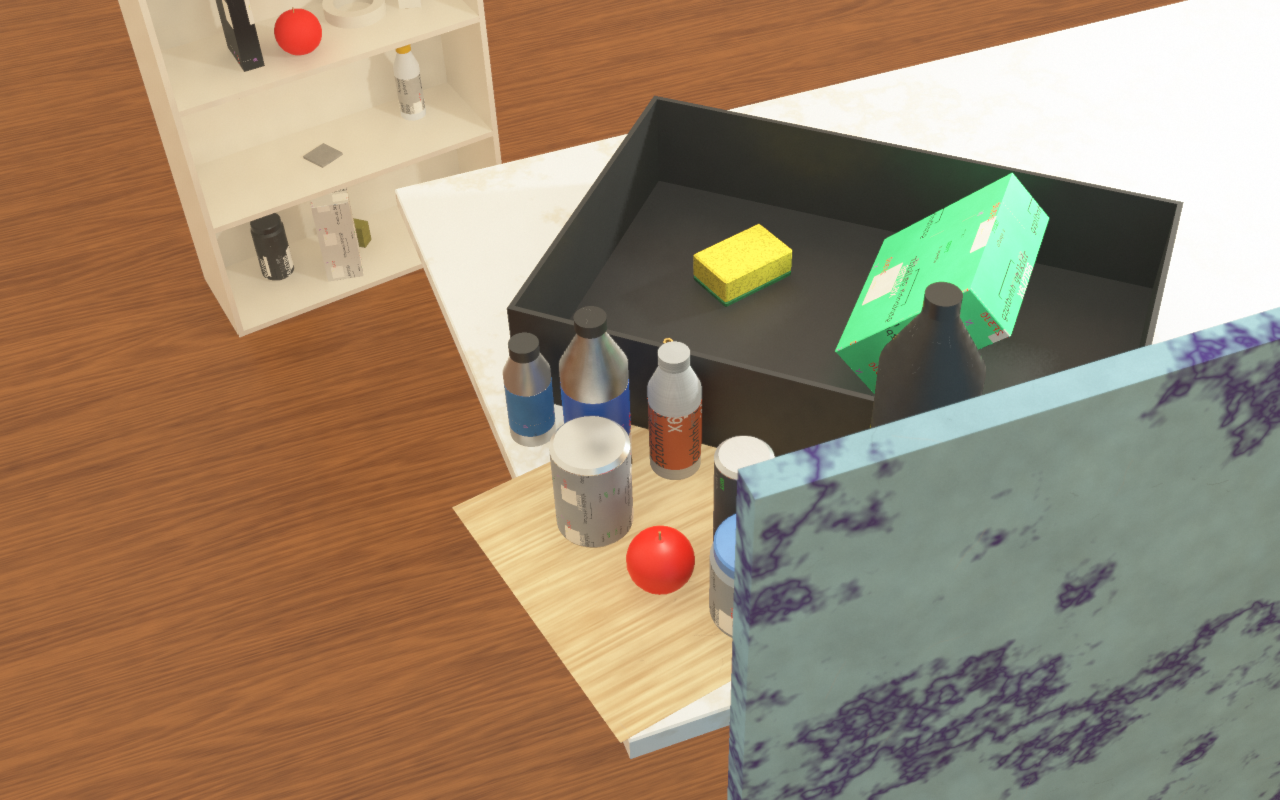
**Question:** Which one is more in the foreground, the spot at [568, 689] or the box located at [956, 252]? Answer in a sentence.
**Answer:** Of the spot at [568, 689] and the box located at [956, 252], the camera is closer to the box located at [956, 252].

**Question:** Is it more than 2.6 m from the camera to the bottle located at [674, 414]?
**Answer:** No.

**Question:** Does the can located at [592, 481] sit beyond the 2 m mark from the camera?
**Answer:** No.

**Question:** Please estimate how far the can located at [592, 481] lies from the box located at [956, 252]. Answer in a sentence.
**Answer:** A string stretched from the can located at [592, 481] to the box located at [956, 252] would measure 0.44 m.

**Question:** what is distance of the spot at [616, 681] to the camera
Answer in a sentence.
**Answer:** The spot at [616, 681] lies at roughly 1.27 m from the camera.

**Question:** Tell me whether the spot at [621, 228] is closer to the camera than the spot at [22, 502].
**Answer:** Yes.

